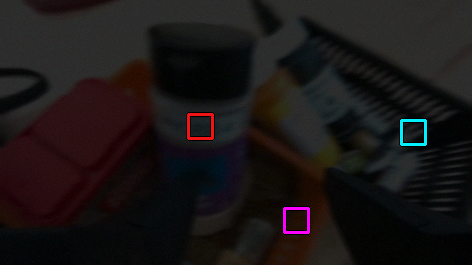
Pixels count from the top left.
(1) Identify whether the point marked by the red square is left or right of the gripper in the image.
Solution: left
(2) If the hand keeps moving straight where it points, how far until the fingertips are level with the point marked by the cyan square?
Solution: 6.4 centimetres
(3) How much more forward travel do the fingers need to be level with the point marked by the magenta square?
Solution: 0.8 centimetres
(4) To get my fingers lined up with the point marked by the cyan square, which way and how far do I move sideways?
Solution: right: 11.6 centimetres
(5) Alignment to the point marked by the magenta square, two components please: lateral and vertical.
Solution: right: 2.1 centimetres, then down: 3.1 centimetres
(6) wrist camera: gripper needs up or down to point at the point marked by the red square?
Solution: up
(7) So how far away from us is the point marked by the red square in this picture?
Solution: 8.8 centimetres
